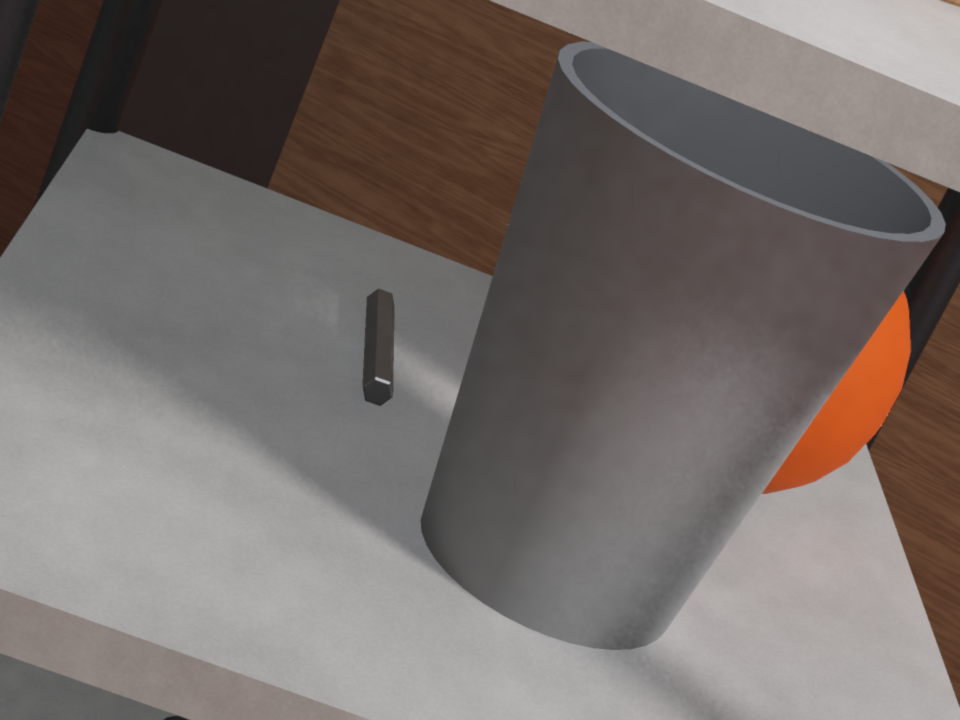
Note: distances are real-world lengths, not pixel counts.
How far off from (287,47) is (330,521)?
89.32 inches

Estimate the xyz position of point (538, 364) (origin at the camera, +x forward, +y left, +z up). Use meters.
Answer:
(0.395, -0.011, -0.001)

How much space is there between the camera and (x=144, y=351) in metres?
0.457

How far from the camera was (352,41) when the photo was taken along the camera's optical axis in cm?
312.2

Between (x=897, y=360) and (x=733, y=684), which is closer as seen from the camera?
(x=733, y=684)

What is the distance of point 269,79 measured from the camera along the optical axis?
2653 mm

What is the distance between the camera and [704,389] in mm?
385

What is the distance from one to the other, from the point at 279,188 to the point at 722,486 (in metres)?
2.865

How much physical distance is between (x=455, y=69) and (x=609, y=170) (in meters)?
2.728

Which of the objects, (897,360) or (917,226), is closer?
(917,226)

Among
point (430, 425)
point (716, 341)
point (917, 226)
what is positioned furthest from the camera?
point (430, 425)

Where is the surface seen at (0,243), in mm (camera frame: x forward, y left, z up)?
(3439, 806, 196)

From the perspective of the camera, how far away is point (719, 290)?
0.374 metres

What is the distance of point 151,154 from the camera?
0.566 metres

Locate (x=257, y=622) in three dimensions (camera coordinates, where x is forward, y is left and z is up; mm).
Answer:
(377, 41, -48)

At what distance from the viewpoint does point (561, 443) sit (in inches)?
15.59

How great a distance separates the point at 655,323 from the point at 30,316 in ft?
0.490

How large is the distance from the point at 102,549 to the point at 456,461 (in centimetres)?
7.8

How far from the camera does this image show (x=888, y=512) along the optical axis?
1.793 ft

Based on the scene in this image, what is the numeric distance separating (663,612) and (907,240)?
0.095 metres

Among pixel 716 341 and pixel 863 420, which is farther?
pixel 863 420

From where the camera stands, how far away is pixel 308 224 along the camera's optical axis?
22.27 inches

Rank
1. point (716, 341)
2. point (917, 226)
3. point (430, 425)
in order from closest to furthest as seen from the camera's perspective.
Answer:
point (716, 341), point (917, 226), point (430, 425)
